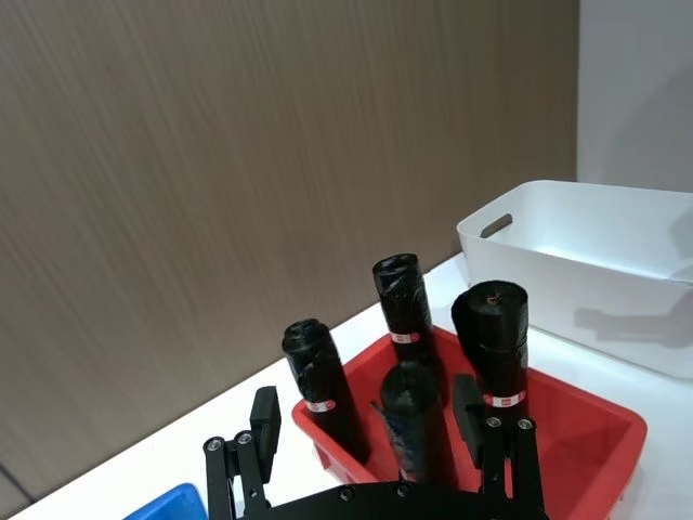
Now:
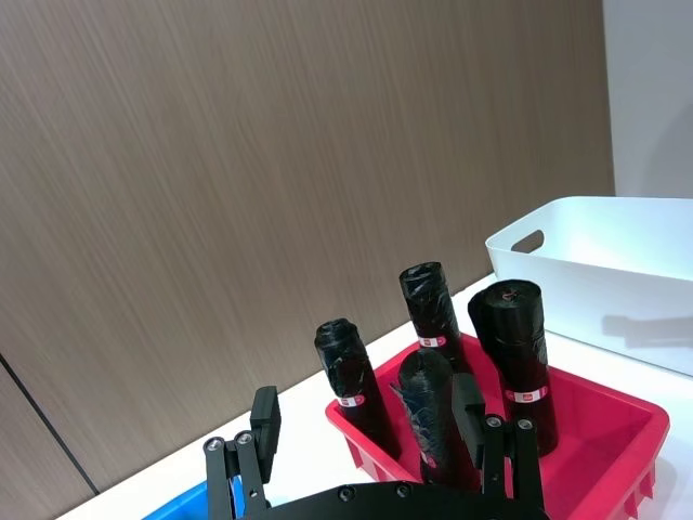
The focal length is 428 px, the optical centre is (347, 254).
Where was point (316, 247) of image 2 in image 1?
[279, 229]
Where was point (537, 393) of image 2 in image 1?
[516, 398]
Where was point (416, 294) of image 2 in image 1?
[391, 290]
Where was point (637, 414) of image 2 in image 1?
[614, 420]
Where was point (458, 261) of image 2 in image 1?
[425, 243]
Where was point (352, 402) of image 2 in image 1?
[322, 407]
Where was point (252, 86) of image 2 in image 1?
[207, 45]
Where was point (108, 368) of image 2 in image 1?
[41, 368]
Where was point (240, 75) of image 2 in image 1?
[193, 31]
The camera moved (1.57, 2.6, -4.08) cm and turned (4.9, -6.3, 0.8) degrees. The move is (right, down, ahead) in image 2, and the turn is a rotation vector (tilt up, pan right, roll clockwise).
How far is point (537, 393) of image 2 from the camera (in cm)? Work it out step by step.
Match in image 1: (516, 398)
Lens distortion: small
With the camera's turn undone = (516, 398) rotated by (-4.9, 6.3, -0.8) degrees = (583, 446)
Disparity in y = 446 - 393 = 53 px
Pixels from centre = 446 - 254 = 192 px
Depth = (focal length * move down - pixels from centre * move ahead) / disparity = (428 * 2.6 - 192 * (-4.08)) / 53 = (1112.8 - (-783.36)) / 53 = 1896.16 / 53 = 35.8 cm
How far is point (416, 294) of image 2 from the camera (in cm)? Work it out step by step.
Match in image 1: (391, 290)
Lens distortion: small
With the camera's turn undone = (391, 290) rotated by (-4.9, 6.3, -0.8) degrees = (441, 327)
Disparity in y = 327 - 294 = 33 px
Pixels from centre = 327 - 254 = 73 px
Depth = (focal length * move down - pixels from centre * move ahead) / disparity = (428 * 2.6 - 73 * (-4.08)) / 33 = (1112.8 - (-297.84)) / 33 = 1410.64 / 33 = 42.7 cm
